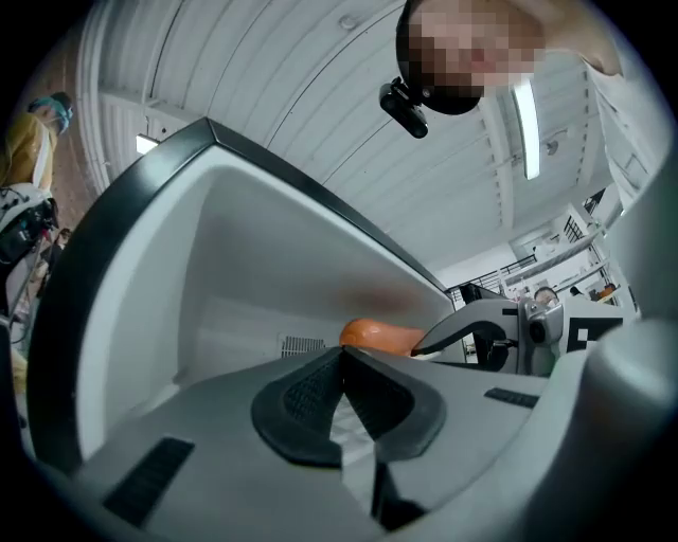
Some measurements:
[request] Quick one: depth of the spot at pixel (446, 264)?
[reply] 3.14 m
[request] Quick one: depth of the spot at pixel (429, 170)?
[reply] 1.53 m
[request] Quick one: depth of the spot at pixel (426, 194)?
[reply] 1.82 m
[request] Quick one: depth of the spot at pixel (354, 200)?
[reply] 1.98 m
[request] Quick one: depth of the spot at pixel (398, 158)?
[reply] 1.44 m
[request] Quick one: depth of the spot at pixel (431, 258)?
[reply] 3.20 m
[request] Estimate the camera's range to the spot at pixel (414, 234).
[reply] 2.54 m
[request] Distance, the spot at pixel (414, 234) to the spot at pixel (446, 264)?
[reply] 1.32 m
